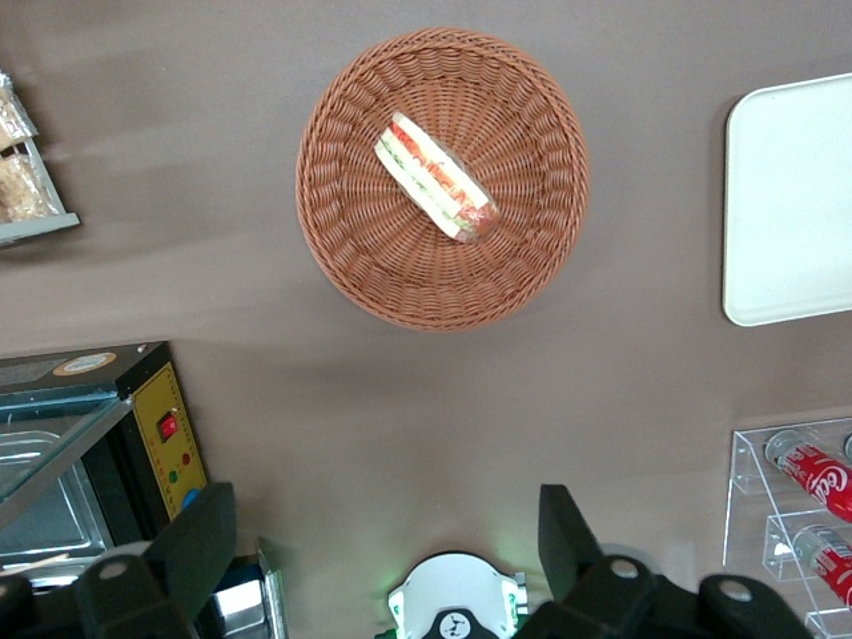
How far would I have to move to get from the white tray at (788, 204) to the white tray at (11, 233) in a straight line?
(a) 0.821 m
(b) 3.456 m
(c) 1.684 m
a
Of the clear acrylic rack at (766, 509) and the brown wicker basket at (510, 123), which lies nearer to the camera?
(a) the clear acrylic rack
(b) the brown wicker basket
b
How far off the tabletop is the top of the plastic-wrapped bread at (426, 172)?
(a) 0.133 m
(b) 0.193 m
a
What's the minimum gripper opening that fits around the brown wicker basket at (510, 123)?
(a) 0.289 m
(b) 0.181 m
a
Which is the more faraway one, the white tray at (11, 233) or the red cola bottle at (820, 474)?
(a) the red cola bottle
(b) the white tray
a
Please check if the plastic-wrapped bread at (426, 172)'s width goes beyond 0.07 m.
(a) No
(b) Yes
a
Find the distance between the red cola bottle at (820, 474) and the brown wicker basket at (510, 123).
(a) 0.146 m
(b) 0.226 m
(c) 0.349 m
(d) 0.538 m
d
